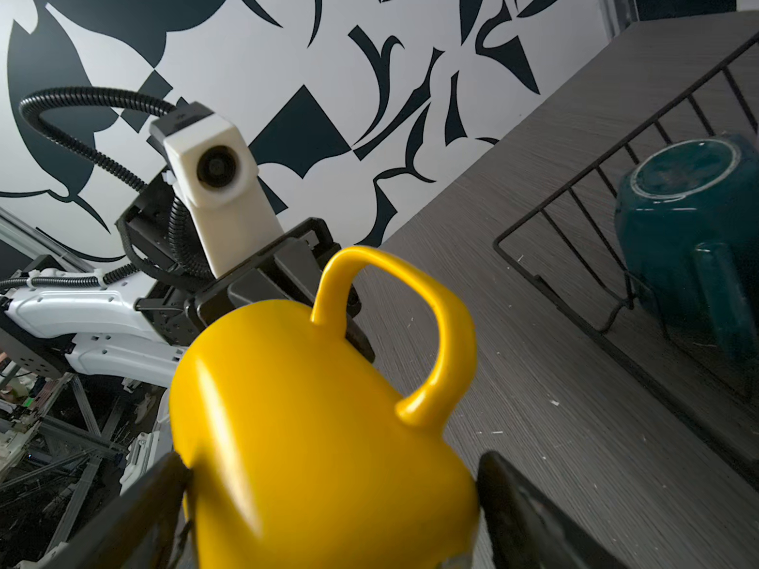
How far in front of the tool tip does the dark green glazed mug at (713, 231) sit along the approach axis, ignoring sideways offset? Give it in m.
0.114 m or so.

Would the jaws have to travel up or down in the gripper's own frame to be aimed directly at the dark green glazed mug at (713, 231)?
It's up.

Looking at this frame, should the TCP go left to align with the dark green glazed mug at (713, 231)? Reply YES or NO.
NO

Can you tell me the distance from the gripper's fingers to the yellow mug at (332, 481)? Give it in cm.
Looks like 2.3 cm.

